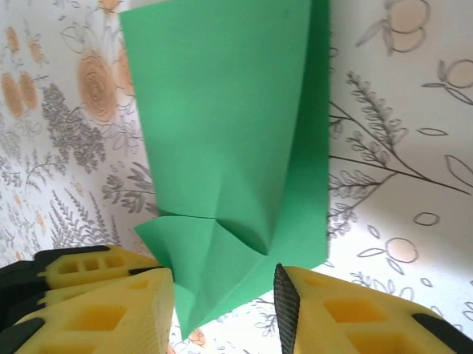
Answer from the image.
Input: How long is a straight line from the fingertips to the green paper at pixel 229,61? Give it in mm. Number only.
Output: 78
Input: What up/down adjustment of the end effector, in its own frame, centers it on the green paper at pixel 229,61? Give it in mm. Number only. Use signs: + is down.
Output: -56
